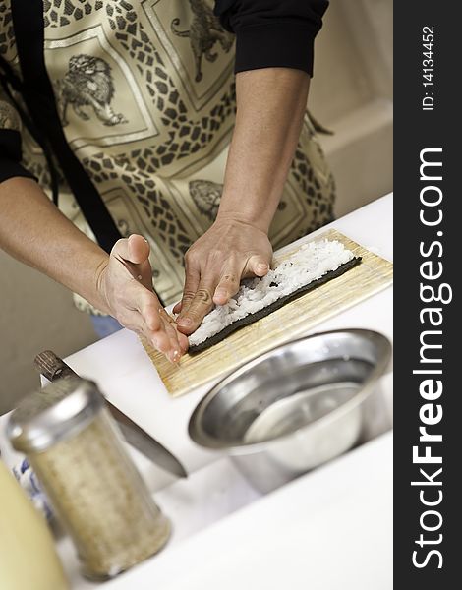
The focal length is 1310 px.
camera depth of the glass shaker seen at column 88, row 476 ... 101.2cm
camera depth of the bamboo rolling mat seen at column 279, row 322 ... 136.4cm
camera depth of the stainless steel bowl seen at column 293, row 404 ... 114.1cm
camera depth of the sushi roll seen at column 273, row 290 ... 142.2cm
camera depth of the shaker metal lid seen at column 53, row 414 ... 99.7cm
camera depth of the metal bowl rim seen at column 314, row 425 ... 104.2cm
